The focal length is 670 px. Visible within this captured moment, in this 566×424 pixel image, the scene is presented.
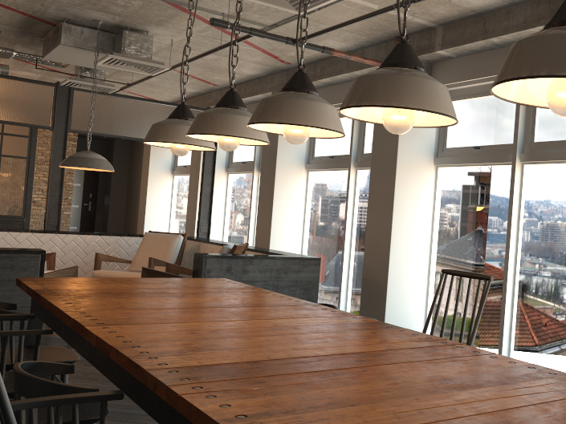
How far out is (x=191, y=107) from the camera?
10584mm

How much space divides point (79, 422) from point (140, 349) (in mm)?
539

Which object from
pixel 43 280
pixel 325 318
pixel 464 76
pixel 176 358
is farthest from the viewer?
pixel 464 76

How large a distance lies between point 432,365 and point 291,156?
23.3 feet

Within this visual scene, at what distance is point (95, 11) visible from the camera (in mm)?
7332

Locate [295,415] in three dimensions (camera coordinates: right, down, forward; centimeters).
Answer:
(3, 46, 155)

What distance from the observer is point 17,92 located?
9.69 metres

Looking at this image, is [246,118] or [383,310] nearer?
[246,118]

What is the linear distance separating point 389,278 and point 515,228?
55.2 inches

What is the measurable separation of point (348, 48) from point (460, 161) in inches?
76.8

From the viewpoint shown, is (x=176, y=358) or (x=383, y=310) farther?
(x=383, y=310)

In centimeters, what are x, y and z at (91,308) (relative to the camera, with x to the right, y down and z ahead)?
(-76, 40, 308)

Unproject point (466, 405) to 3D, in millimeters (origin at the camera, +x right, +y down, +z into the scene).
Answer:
(451, 490, 1622)

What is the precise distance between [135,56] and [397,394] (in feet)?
21.9

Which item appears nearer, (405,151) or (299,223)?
(405,151)

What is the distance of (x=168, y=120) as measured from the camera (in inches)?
146

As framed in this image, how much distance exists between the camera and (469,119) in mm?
6354

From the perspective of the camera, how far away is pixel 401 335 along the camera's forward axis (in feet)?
8.66

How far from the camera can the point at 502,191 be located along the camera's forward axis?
19.1ft

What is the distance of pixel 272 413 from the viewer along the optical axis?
1.57m

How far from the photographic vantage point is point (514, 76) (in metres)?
1.32

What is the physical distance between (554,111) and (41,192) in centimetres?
1398

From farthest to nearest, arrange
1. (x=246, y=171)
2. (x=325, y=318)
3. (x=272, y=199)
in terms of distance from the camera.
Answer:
(x=246, y=171) → (x=272, y=199) → (x=325, y=318)
